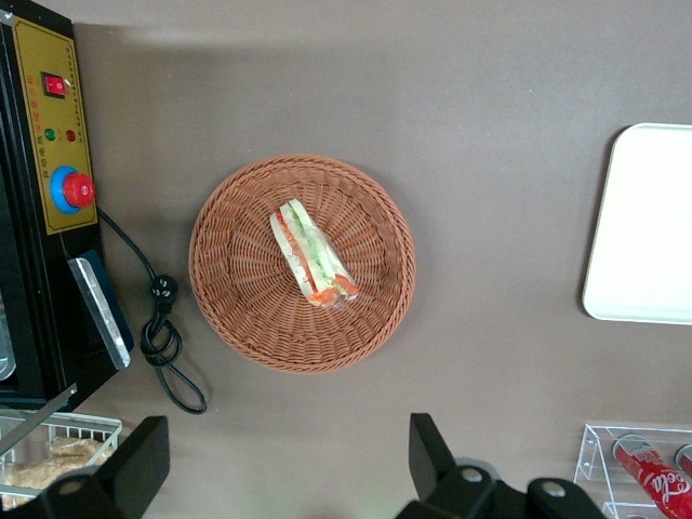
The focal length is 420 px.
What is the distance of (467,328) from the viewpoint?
0.608 meters

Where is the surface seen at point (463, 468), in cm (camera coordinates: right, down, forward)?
(3.0, 5.4, 11.0)

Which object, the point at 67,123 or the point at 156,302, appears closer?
the point at 67,123

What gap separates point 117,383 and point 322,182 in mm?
455

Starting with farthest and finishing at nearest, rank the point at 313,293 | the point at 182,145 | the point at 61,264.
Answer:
the point at 182,145
the point at 61,264
the point at 313,293

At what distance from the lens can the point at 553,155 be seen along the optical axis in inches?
21.45

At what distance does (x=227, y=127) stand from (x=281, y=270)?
0.205m

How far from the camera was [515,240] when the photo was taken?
57.4cm

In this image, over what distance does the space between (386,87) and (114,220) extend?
41.8 cm

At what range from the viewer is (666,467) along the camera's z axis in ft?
1.933

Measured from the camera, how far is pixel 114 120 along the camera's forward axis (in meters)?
0.557

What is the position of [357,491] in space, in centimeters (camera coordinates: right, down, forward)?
(1.4, 37.2, 68.6)

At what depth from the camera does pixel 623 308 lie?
0.587 metres

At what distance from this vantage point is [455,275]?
59.0cm

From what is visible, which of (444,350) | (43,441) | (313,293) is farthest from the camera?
(43,441)

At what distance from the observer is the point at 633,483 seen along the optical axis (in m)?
0.657

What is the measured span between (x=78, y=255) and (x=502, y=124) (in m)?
0.567

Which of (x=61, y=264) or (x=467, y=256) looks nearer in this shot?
(x=61, y=264)

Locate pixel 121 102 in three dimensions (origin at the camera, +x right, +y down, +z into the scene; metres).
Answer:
(-0.301, -0.215, 0.551)

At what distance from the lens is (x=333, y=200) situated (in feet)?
1.825

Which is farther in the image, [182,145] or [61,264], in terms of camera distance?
[182,145]

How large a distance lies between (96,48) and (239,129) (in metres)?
0.206

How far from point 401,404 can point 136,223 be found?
472 millimetres
